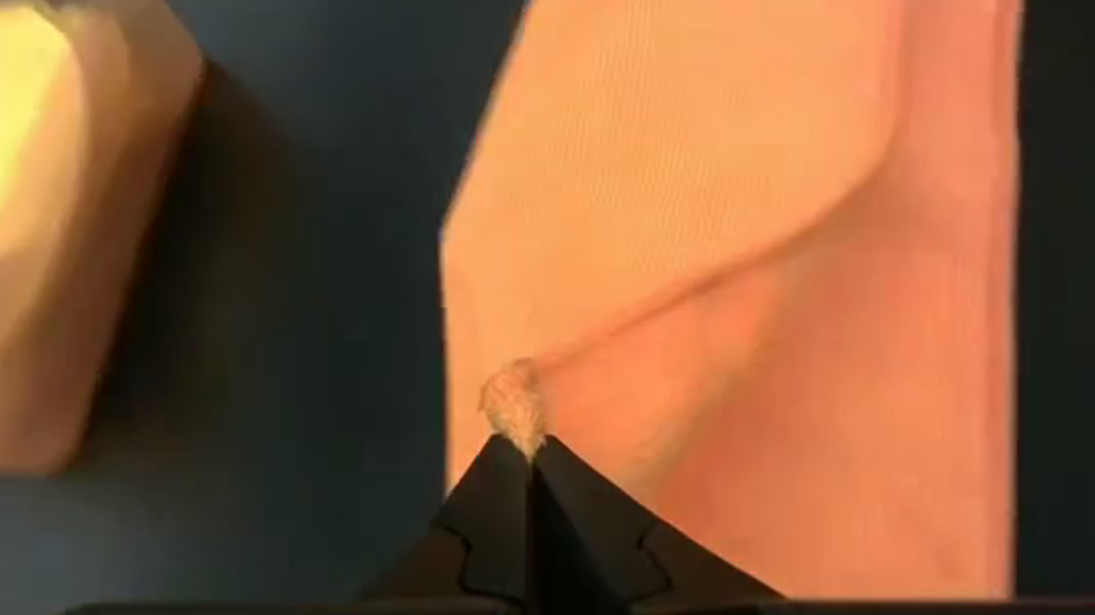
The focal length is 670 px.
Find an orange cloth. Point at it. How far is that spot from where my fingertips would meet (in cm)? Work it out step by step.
Where the fingertips would meet: at (526, 472), depth ≈ 11.0 cm
Orange cloth: at (735, 212), depth ≈ 19.9 cm
Forward = object depth − fingertip depth = 19.9 − 11.0 = 8.9 cm
Right of the fingertips ≈ 7.1 cm
Down from the fingertips ≈ -6.2 cm
Straight-line distance = √(forward² + right² + down²) = √(8.9² + 7.1² + (-6.2)²) = 13.0 cm
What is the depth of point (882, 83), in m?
0.196
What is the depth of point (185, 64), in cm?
33.9
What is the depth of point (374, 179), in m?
0.274
